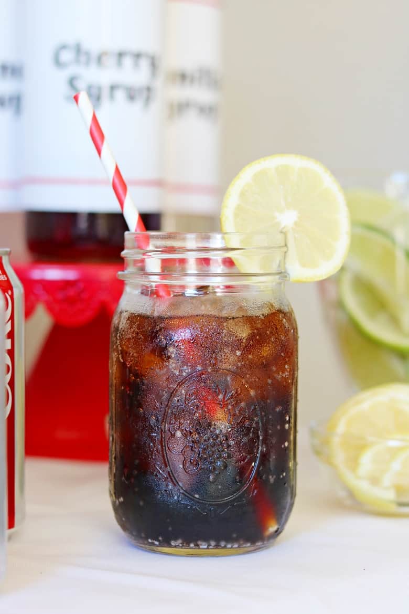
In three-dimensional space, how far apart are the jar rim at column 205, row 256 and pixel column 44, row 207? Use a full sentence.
The distance separating the jar rim at column 205, row 256 and pixel column 44, row 207 is roughly 17.4cm.
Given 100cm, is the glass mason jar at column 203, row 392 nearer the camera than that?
yep
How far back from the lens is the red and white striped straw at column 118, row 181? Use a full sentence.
Measured from the camera, the red and white striped straw at column 118, row 181 is 53.9cm away.
